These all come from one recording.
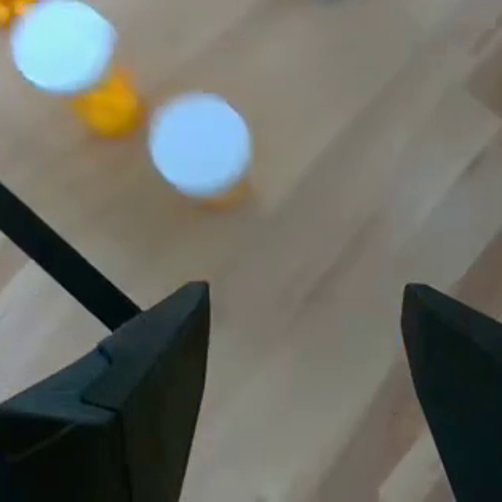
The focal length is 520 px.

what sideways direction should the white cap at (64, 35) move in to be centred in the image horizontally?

right

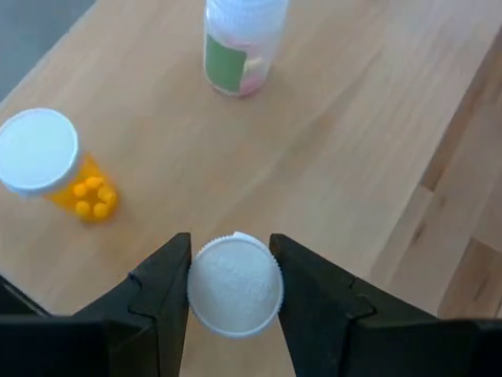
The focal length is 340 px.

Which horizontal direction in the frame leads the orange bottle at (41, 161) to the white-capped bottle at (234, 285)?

right

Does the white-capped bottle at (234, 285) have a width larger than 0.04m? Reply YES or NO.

NO

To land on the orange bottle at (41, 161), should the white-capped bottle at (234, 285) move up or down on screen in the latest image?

up

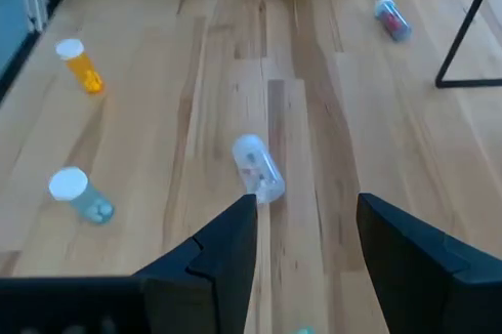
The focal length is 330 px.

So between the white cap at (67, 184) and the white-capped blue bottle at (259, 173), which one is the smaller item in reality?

the white cap

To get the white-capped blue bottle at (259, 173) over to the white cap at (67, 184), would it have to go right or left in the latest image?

left

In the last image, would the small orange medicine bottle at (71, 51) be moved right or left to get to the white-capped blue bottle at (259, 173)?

right

